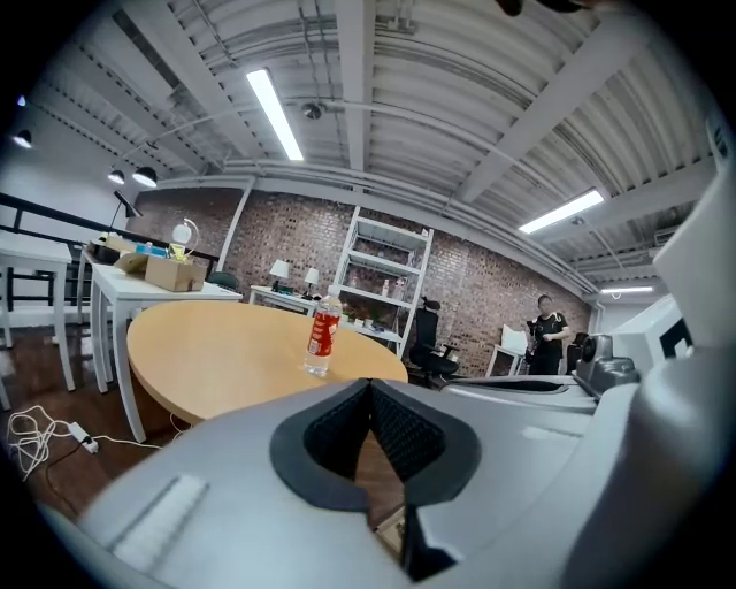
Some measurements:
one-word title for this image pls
Workspace

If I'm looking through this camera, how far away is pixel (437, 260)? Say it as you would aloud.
two hundred fifty-nine centimetres

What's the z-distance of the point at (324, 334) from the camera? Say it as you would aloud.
forty centimetres

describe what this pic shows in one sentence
A fisheye view past a gripper's dark jaws shows a round wooden table with a red-labelled bottle on it, in a room with a brick wall, white shelving and a person standing in the background.

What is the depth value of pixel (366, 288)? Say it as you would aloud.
two hundred fifty-six centimetres

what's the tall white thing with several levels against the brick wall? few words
a shelving unit

